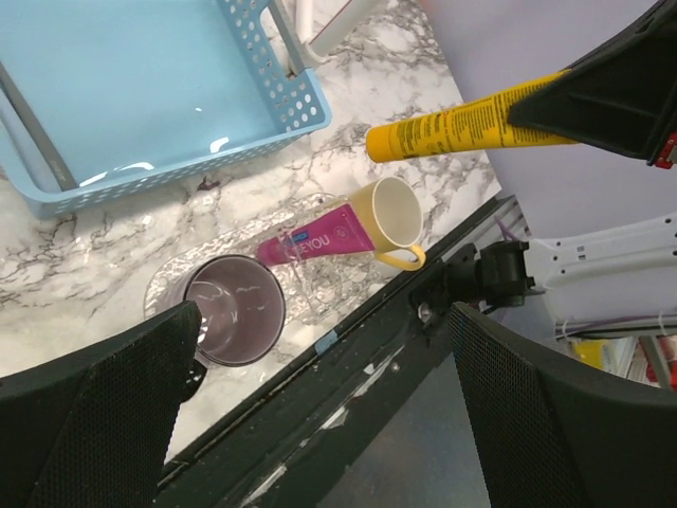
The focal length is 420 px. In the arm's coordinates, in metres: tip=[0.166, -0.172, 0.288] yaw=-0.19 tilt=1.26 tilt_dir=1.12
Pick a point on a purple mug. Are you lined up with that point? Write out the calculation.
Purple mug: at (235, 309)
Spot straight below the gripper: (134, 353)
Error right in the image ≈ 0.084 m
Error up in the image ≈ 0.046 m
Image right, in the arm's axes = (cos(yaw), sin(yaw)) = (cos(-0.19), sin(-0.19)) = (0.982, -0.189)
Image up, in the arm's axes = (-sin(yaw), cos(yaw)) = (0.189, 0.982)
Move = error right × image right + error up × image up = 0.084 × (0.982, -0.189) + 0.046 × (0.189, 0.982) = (0.091, 0.029) m
Target = tip + move = (0.166, -0.172) + (0.091, 0.029) = (0.257, -0.143) m
Distance to move = √(0.091² + 0.029²) = 0.096 m
Lined up (within 0.02 m)? 0.096 ≥ 0.02, so no
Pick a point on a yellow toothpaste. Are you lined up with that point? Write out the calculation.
Yellow toothpaste: at (455, 125)
Spot straight below the gripper: (134, 353)
Error right in the image ≈ 0.126 m
Error up in the image ≈ 0.143 m
Image right, in the arm's axes = (cos(yaw), sin(yaw)) = (cos(-0.19), sin(-0.19)) = (0.982, -0.189)
Image up, in the arm's axes = (-sin(yaw), cos(yaw)) = (0.189, 0.982)
Move = error right × image right + error up × image up = 0.126 × (0.982, -0.189) + 0.143 × (0.189, 0.982) = (0.151, 0.117) m
Target = tip + move = (0.166, -0.172) + (0.151, 0.117) = (0.317, -0.055) m
Distance to move = √(0.151² + 0.117²) = 0.191 m
Lined up (within 0.02 m)? 0.191 ≥ 0.02, so no
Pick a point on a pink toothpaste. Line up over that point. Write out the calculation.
Pink toothpaste: at (323, 238)
Spot straight below the gripper: (134, 353)
Error right in the image ≈ 0.116 m
Error up in the image ≈ 0.099 m
Image right, in the arm's axes = (cos(yaw), sin(yaw)) = (cos(-0.19), sin(-0.19)) = (0.982, -0.189)
Image up, in the arm's axes = (-sin(yaw), cos(yaw)) = (0.189, 0.982)
Move = error right × image right + error up × image up = 0.116 × (0.982, -0.189) + 0.099 × (0.189, 0.982) = (0.133, 0.075) m
Target = tip + move = (0.166, -0.172) + (0.133, 0.075) = (0.299, -0.097) m
Distance to move = √(0.133² + 0.075²) = 0.153 m
Lined up before the move (within 0.02 m)? 0.153 ≥ 0.02, so no
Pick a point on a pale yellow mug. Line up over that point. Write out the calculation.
Pale yellow mug: at (389, 217)
Spot straight below the gripper: (134, 353)
Error right in the image ≈ 0.252 m
Error up in the image ≈ 0.170 m
Image right, in the arm's axes = (cos(yaw), sin(yaw)) = (cos(-0.19), sin(-0.19)) = (0.982, -0.189)
Image up, in the arm's axes = (-sin(yaw), cos(yaw)) = (0.189, 0.982)
Move = error right × image right + error up × image up = 0.252 × (0.982, -0.189) + 0.170 × (0.189, 0.982) = (0.280, 0.119) m
Target = tip + move = (0.166, -0.172) + (0.280, 0.119) = (0.446, -0.053) m
Distance to move = √(0.280² + 0.119²) = 0.304 m
Lined up before the move (within 0.02 m)? 0.304 ≥ 0.02, so no
